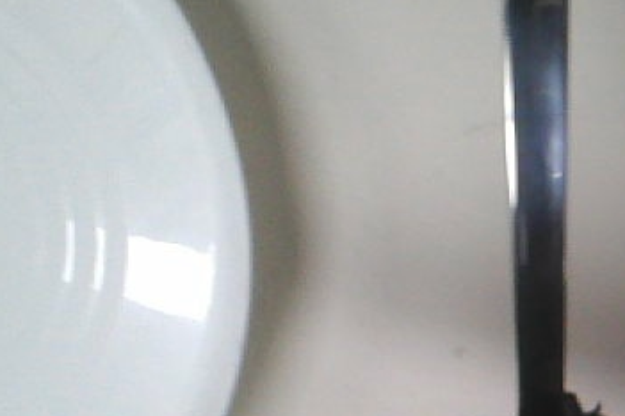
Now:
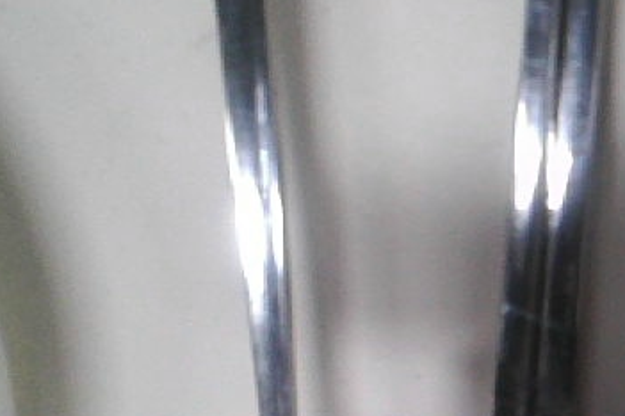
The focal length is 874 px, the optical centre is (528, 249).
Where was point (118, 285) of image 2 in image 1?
[344, 281]
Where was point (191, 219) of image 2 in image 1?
[418, 243]
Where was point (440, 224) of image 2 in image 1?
[593, 274]
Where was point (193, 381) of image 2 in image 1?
[376, 359]
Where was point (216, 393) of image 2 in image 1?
[391, 371]
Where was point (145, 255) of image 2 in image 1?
[374, 262]
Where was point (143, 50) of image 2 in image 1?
[426, 129]
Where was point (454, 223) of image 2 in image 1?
[603, 274]
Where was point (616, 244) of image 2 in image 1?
out of view
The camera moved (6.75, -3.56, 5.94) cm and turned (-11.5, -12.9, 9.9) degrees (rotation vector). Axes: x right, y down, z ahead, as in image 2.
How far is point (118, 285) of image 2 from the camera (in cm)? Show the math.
In image 1: (344, 281)
Lens distortion: small
Without the rotation = (344, 281) rotated by (11.5, 12.9, -9.9) degrees = (535, 120)
Disparity in x = 535 − 118 = 417 px
Pixels from centre = 535 − 528 = 7 px
Depth = (focal length × move right − pixels from centre × move ahead) / disparity = (874 × 6.75 − 7 × 5.94) / 417 = (5899.5 − 41.58) / 417 = 5857.92 / 417 = 14.0 cm
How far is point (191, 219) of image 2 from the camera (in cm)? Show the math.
In image 1: (418, 243)
Lens distortion: small
Without the rotation = (418, 243) rotated by (11.5, 12.9, -9.9) degrees = (600, 68)
Disparity in x = 600 − 191 = 409 px
Pixels from centre = 600 − 528 = 72 px
Depth = (focal length × move right − pixels from centre × move ahead) / disparity = (874 × 6.75 − 72 × 5.94) / 409 = (5899.5 − 427.68) / 409 = 5471.82 / 409 = 13.4 cm
